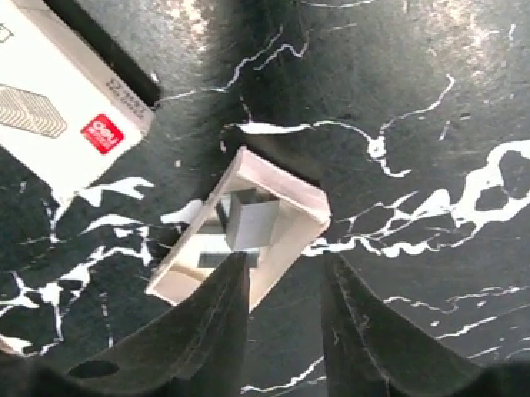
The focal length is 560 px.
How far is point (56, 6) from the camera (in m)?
0.139
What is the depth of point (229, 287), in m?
0.116
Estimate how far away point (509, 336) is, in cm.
20.0
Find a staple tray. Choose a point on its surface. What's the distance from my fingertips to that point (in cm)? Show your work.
Where the fingertips would meet: pixel (283, 265), depth ≈ 14.9 cm
Staple tray: pixel (277, 190), depth ≈ 15.7 cm
Forward = object depth − fingertip depth = 15.7 − 14.9 = 0.8 cm
Right of the fingertips ≈ -0.2 cm
Down from the fingertips ≈ -2.0 cm
Straight-line distance = √(forward² + right² + down²) = √(0.8² + (-0.2)² + (-2.0)²) = 2.2 cm
